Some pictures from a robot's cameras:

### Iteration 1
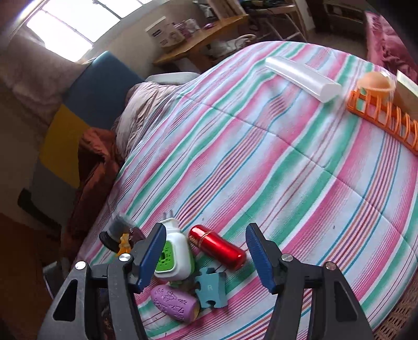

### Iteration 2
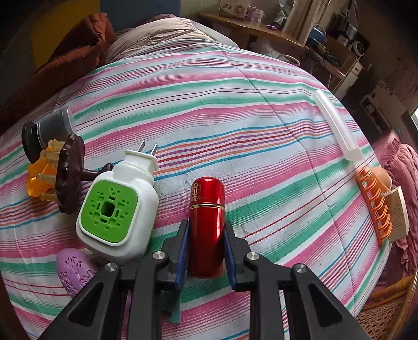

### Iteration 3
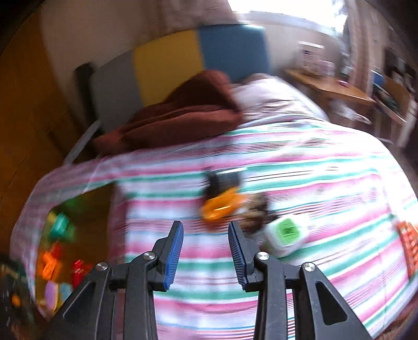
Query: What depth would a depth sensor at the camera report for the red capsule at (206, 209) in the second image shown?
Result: about 0.106 m
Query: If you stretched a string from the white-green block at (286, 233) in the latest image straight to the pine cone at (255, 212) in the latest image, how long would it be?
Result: about 0.053 m
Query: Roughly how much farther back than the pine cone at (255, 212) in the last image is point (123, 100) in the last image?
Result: about 0.578 m
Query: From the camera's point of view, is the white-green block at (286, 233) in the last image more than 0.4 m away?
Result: no
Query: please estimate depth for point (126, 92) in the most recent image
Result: about 0.760 m
